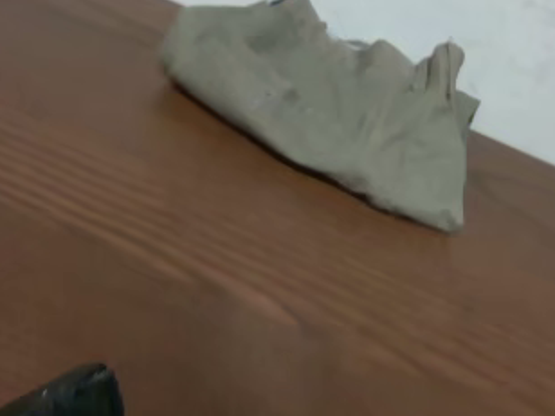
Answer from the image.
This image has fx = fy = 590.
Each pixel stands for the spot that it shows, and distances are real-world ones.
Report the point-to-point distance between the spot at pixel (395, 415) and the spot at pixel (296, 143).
21.5 centimetres

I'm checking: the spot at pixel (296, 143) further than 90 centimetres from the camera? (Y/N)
N

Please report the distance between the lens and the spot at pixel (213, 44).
46.1 centimetres

